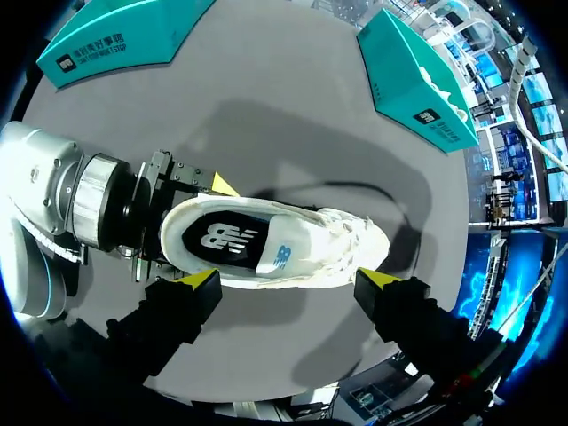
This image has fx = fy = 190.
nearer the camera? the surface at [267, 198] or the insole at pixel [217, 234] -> the insole at pixel [217, 234]
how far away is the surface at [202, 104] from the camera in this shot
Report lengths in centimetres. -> ~22 centimetres
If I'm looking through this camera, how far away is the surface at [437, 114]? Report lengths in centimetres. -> ~28 centimetres
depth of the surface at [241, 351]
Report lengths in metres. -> ~0.22 metres
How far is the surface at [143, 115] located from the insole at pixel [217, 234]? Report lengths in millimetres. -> ~214 millimetres
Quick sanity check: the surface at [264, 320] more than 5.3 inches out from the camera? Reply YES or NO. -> YES
